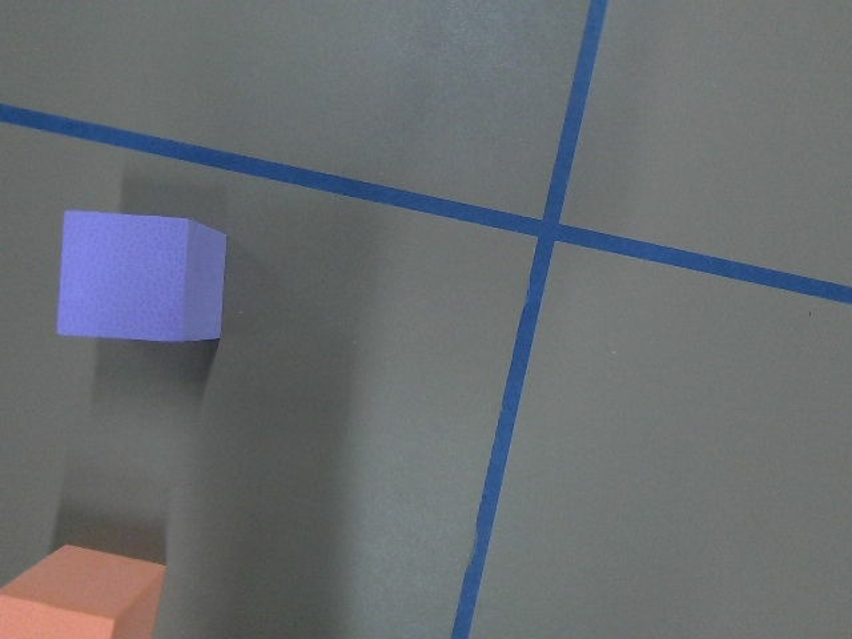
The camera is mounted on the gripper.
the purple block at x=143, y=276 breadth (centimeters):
8.1
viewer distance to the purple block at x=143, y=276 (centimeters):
30.1
